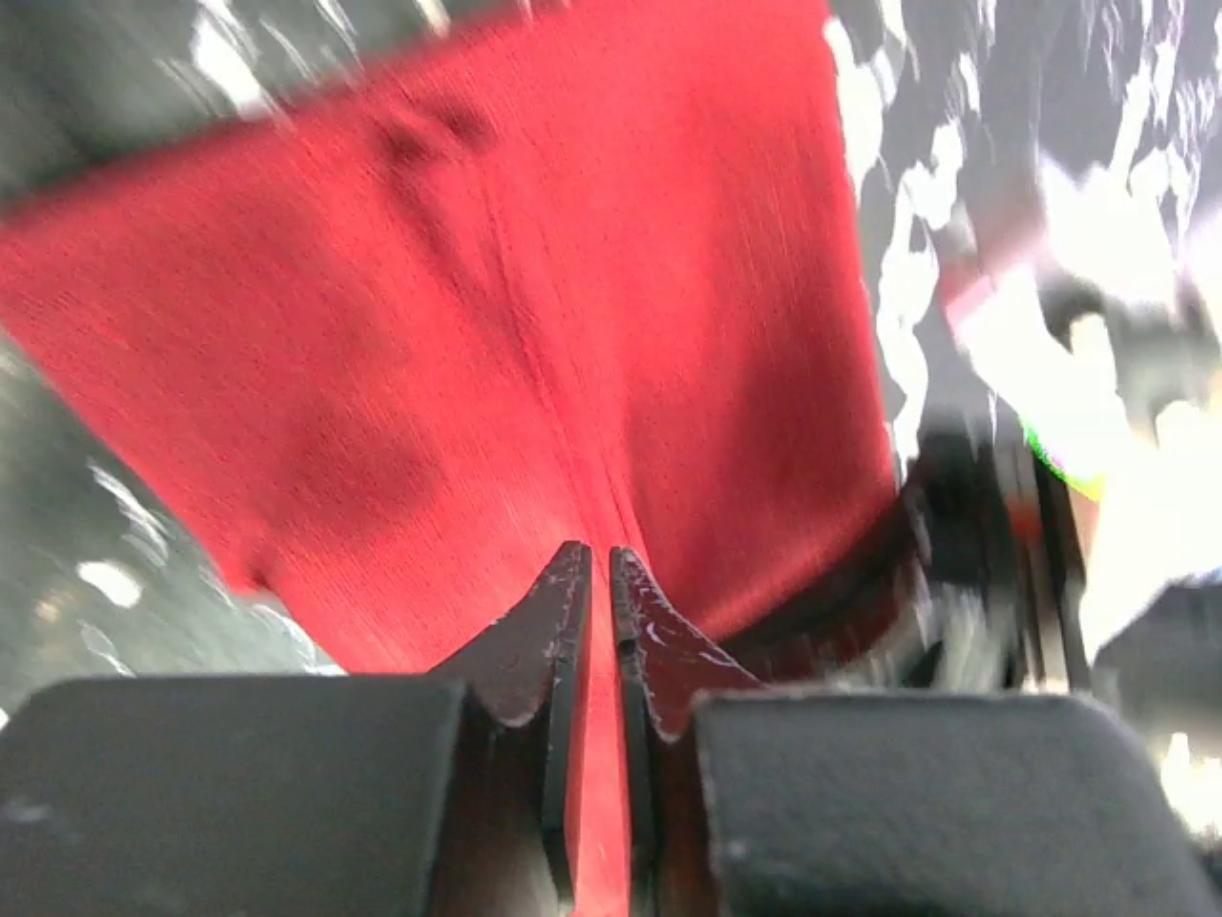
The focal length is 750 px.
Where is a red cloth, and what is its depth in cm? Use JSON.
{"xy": [426, 329], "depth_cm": 15.8}
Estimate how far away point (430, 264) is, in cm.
15.3
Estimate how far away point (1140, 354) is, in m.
0.114
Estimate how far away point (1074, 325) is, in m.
0.116
